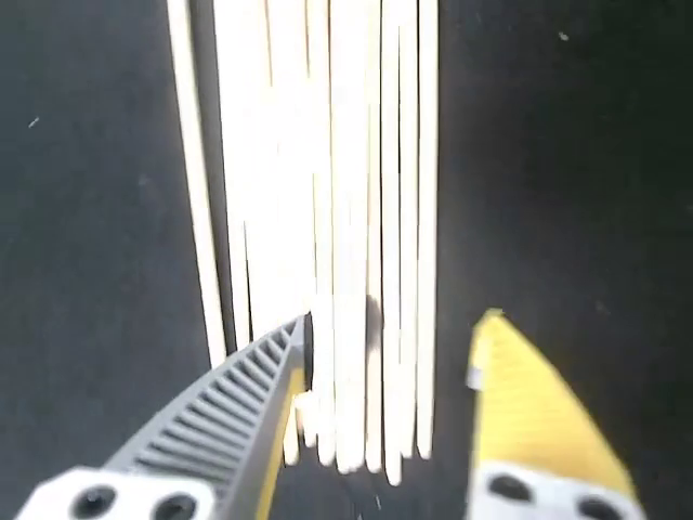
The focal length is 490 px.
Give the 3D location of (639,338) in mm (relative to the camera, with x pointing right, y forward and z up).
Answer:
(100, 163, -28)

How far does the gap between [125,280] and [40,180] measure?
5.1 centimetres

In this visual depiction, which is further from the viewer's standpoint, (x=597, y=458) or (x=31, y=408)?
(x=31, y=408)

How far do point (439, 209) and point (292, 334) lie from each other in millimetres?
79

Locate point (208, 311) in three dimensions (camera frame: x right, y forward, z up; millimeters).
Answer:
(-50, 193, -23)

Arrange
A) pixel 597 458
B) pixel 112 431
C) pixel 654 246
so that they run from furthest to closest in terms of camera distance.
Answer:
pixel 112 431, pixel 654 246, pixel 597 458

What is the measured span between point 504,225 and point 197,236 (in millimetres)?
112

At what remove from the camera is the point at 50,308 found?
207 millimetres

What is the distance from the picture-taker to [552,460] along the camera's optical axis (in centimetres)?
7.8

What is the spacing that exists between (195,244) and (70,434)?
4.27 inches

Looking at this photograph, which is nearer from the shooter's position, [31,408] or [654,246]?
[654,246]

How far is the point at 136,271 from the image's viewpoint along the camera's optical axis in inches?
7.71

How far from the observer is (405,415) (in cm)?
17.9

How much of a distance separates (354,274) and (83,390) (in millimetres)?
130

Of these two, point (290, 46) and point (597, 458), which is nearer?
point (597, 458)

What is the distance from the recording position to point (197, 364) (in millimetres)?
199

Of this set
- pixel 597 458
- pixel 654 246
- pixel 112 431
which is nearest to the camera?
pixel 597 458

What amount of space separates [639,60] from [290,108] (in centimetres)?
11.1

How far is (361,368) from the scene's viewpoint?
18.3cm

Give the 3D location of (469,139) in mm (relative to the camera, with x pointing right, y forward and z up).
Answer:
(45, 164, 38)

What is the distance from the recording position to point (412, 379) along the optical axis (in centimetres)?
17.8

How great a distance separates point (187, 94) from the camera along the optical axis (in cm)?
17.8

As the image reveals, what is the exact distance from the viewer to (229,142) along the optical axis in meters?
0.178
